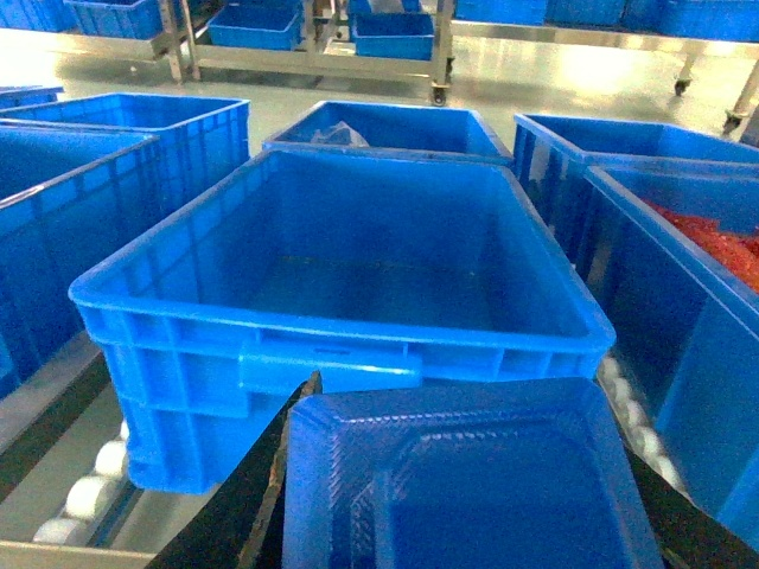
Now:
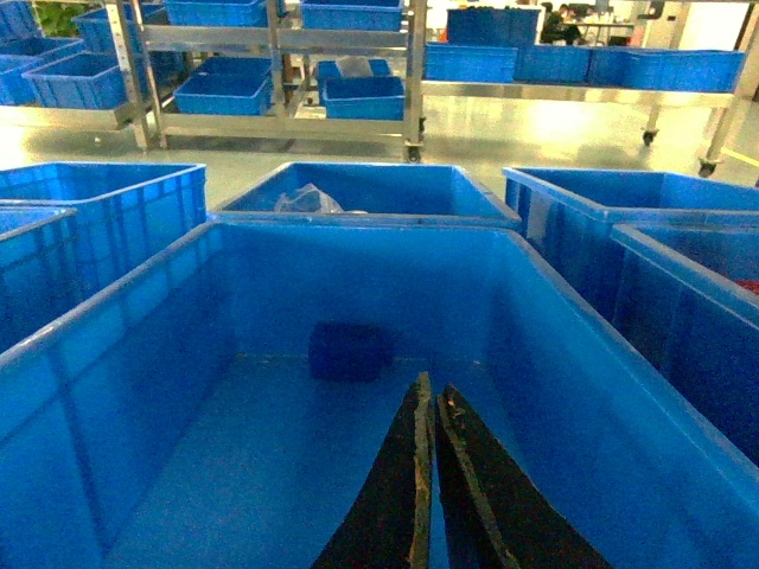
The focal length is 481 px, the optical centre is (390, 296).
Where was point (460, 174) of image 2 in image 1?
[474, 119]
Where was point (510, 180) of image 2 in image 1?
[519, 126]
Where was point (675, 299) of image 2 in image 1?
[618, 223]
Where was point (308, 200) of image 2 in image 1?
[340, 136]
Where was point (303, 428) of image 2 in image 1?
[334, 307]
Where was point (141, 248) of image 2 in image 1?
[200, 170]
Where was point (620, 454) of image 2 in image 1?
[540, 304]
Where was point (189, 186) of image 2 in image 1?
[236, 120]
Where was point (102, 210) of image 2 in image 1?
[174, 137]
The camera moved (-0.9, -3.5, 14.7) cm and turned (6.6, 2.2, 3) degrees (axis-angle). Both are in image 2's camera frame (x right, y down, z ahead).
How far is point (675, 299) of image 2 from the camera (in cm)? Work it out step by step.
Match in image 1: (618, 223)
Lens distortion: small
Corrected for the turn = (618, 223) rotated by (-6.6, -2.2, -3) degrees = (591, 269)
Shift in x = 591 - 675 = -84 px
Pixels from centre = 591 - 390 = 201 px
Depth = (focal length * move right - pixels from centre * move ahead) / shift = (481 * (-0.9) - 201 * 14.7) / (-84) = (-432.9 - 2954.7) / (-84) = -3387.6 / (-84) = 40.3 cm
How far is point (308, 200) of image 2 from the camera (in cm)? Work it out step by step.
Match in image 1: (340, 136)
Lens distortion: small
Corrected for the turn = (340, 136) rotated by (-6.6, -2.2, -3) degrees = (316, 198)
Shift in x = 316 - 308 = 8 px, too small to triangulate
Estimated depth ~ 72.5 cm
